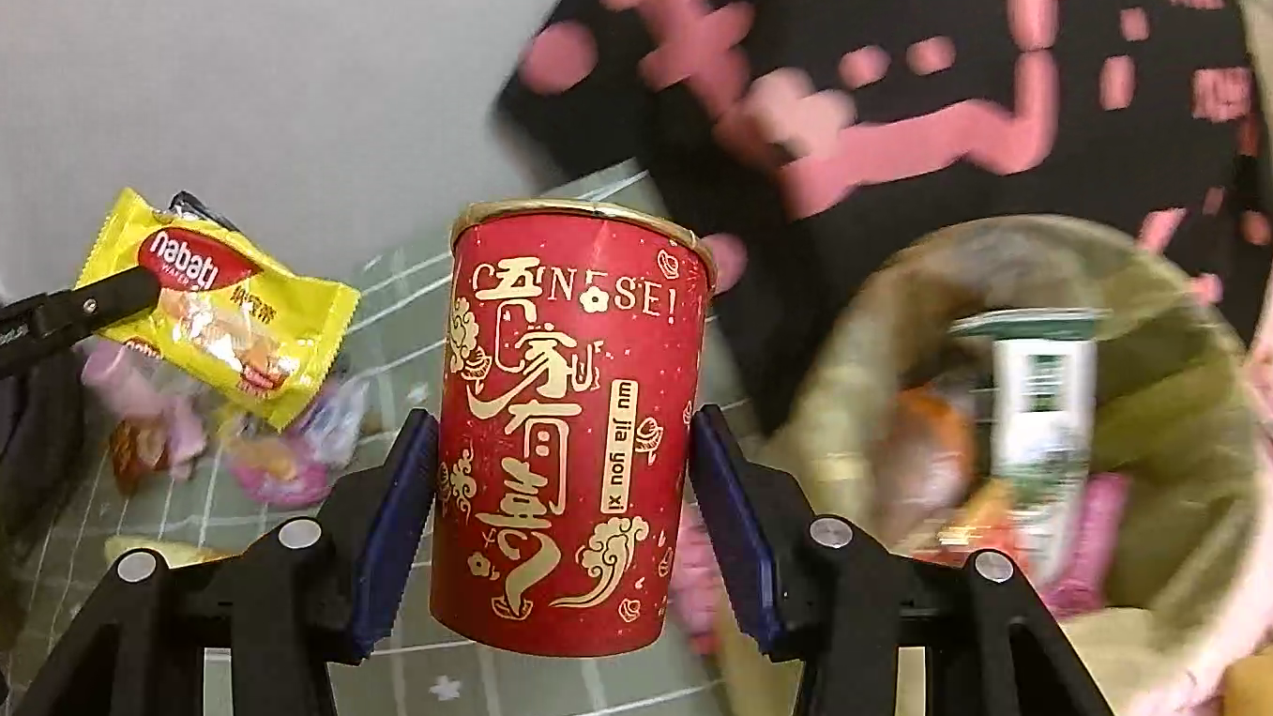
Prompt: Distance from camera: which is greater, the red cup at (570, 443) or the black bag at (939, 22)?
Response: black bag

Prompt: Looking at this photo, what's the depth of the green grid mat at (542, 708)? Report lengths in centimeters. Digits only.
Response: 22.6

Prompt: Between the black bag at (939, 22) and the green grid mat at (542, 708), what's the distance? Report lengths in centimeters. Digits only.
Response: 41.6

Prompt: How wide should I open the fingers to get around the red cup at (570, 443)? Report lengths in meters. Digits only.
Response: 0.048

